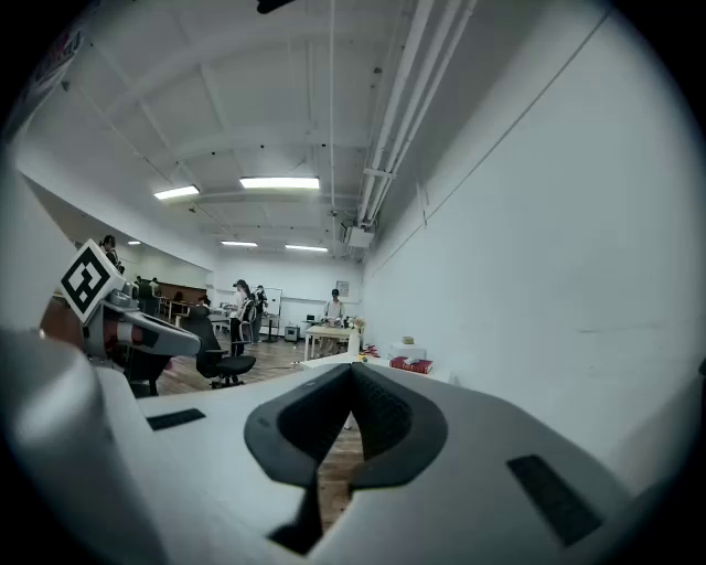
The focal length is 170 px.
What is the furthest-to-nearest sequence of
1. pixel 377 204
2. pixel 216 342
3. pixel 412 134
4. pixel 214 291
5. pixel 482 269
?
1. pixel 214 291
2. pixel 377 204
3. pixel 216 342
4. pixel 412 134
5. pixel 482 269

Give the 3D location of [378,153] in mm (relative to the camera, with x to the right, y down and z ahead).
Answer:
(295, -1372, 1553)

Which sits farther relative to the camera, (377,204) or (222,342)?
(222,342)

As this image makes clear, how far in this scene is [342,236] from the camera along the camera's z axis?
4203 millimetres

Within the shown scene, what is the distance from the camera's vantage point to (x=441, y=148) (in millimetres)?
1328

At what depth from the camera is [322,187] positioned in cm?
322.7

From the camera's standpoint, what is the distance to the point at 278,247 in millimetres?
5754

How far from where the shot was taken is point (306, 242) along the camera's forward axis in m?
5.29

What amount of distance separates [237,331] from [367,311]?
3.27m

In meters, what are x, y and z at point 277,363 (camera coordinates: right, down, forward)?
(-1.566, 1.767, 3.126)

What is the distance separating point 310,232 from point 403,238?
11.035 feet

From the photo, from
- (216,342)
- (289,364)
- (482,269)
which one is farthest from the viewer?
(289,364)

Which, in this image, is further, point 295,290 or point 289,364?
point 295,290

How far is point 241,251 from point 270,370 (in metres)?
5.25

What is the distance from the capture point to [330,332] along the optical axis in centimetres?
298.3

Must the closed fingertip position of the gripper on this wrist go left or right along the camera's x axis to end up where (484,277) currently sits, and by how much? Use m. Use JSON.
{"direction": "right", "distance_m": 0.833}

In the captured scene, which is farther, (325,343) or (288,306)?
(288,306)

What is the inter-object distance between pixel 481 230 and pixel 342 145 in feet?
8.12

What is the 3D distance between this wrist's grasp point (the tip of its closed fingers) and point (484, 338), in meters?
1.11

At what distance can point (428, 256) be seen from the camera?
5.397 ft

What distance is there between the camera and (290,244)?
5.06 meters

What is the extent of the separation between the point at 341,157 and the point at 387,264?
214.1 cm

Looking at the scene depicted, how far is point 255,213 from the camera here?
4004 mm

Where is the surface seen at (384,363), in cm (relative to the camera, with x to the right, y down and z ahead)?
(25.5, 65.8, 121.4)

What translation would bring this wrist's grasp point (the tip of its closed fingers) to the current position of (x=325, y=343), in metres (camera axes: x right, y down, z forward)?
(-0.663, 1.603, 4.018)

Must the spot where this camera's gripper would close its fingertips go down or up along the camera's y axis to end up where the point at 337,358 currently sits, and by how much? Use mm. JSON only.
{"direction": "down", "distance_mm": 600}

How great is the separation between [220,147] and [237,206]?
181.3cm
